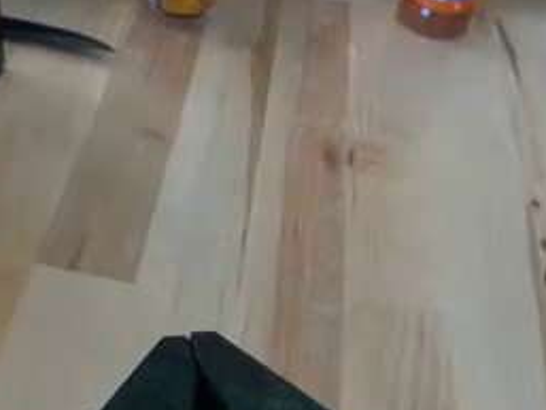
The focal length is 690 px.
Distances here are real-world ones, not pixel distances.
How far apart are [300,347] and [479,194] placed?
13.7cm

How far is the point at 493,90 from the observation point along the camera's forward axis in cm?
43.3

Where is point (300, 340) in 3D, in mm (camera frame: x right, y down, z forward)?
(10, 55, 282)

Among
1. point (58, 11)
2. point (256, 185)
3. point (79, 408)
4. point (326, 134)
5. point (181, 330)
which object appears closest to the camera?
point (79, 408)

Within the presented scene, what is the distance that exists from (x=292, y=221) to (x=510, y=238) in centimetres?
10.2

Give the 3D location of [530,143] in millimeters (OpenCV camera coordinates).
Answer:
(132, -32, 404)

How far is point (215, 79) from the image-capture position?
394 millimetres

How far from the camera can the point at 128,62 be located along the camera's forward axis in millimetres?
391

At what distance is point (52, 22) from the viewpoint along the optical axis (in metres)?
0.41

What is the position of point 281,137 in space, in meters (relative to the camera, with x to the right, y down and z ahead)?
(0.003, -0.035, 0.370)

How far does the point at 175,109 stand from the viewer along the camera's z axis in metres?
0.37

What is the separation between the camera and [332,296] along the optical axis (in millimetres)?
302

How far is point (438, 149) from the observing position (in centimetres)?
38.6

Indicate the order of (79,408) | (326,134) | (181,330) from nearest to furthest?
(79,408)
(181,330)
(326,134)

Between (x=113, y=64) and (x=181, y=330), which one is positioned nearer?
(x=181, y=330)

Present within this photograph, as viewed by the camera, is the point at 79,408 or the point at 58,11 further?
the point at 58,11

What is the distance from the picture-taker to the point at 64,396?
0.793ft

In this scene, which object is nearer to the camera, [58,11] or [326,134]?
[326,134]

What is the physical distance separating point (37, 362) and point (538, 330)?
8.13 inches

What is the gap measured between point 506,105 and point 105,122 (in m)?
0.23

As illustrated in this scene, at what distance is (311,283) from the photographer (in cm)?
30.5

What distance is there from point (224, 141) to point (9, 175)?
0.11 metres

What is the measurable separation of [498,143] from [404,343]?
0.15 metres
